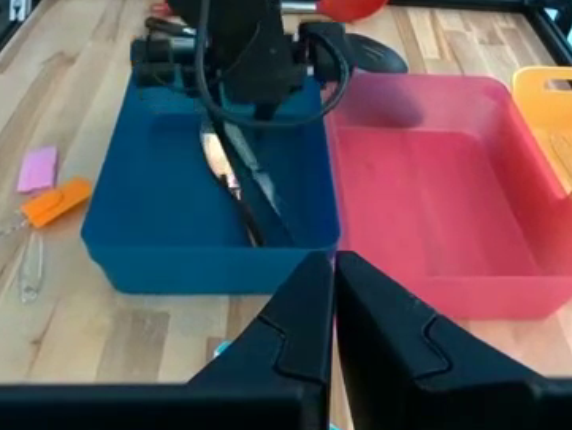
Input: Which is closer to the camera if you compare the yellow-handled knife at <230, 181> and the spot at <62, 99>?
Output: The yellow-handled knife at <230, 181>
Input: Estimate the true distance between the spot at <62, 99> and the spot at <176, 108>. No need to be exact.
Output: 13 cm
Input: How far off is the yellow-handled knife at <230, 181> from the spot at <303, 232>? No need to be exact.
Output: 9 cm
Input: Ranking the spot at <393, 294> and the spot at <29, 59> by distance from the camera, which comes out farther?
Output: The spot at <29, 59>
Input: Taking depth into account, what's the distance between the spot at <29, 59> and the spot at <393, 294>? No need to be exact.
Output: 66 cm
